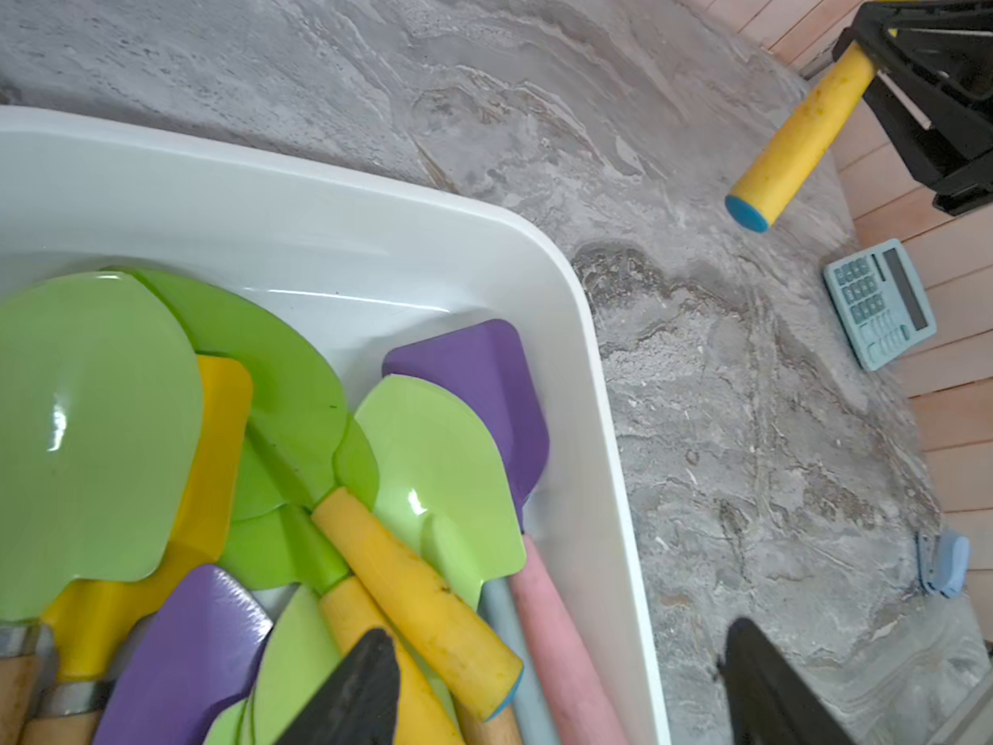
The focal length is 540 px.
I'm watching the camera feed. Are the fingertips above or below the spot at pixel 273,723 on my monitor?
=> above
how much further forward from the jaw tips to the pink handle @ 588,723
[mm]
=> 66 mm
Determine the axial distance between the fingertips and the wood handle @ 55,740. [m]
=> 0.028 m
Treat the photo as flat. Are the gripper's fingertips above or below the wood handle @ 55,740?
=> above
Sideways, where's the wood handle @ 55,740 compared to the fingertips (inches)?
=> left by 5.7 in
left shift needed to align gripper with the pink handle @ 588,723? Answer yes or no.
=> no
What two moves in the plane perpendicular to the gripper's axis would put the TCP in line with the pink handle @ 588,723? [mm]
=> right by 11 mm, down by 136 mm
